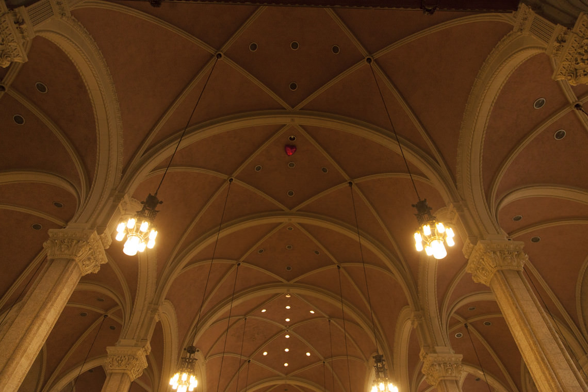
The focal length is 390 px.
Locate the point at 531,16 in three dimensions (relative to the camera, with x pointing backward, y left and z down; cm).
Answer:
(-628, -381, -288)

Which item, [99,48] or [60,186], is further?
[60,186]

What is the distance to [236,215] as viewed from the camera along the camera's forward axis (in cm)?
1464

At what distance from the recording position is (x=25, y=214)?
12.4m

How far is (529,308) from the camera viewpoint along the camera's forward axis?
6957 millimetres

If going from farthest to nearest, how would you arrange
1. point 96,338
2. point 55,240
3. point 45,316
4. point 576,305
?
point 96,338
point 576,305
point 55,240
point 45,316

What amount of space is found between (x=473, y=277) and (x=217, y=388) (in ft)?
51.2

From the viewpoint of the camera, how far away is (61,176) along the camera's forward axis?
34.8 ft

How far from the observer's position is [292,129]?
12.1 metres

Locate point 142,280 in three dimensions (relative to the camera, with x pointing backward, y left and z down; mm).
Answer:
(-12547, 4853, 2720)

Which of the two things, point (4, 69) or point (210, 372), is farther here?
point (210, 372)

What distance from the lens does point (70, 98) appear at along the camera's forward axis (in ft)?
31.0

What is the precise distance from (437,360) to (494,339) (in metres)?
6.66

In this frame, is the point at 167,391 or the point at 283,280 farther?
the point at 283,280

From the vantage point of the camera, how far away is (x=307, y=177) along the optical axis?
44.8 ft

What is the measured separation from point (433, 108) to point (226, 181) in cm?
687

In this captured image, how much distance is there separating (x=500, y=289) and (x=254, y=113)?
7.76m

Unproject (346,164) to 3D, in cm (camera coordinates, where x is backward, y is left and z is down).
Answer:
(-1280, -171, -104)

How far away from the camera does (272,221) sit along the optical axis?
14930mm

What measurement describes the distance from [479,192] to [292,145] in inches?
226

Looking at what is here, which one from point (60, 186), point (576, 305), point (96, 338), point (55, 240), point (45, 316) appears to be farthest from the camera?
point (96, 338)

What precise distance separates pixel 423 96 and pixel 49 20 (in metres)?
8.30

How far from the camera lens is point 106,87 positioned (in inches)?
358
